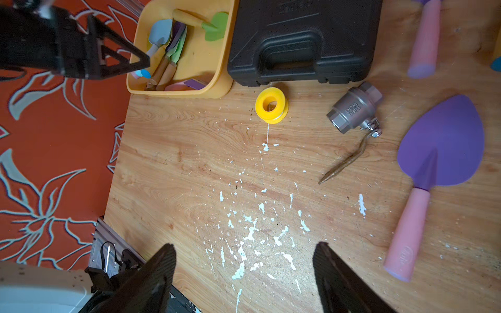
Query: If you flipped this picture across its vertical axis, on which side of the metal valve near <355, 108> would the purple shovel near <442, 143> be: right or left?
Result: left
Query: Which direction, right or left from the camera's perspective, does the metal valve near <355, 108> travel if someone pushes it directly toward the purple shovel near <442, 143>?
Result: right
